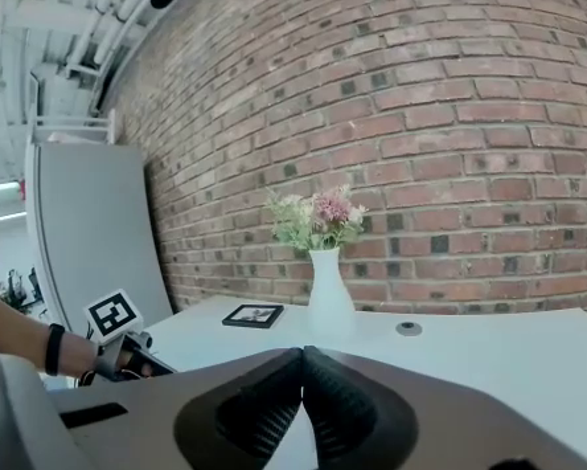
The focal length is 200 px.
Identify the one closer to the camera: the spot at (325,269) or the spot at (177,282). Should be the spot at (325,269).
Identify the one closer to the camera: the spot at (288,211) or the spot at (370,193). Should be the spot at (288,211).
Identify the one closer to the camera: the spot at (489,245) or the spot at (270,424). Should be the spot at (270,424).
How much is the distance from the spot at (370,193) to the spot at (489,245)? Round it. Somewhere around 32 centimetres.
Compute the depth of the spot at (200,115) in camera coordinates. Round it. About 73 centimetres from the camera.
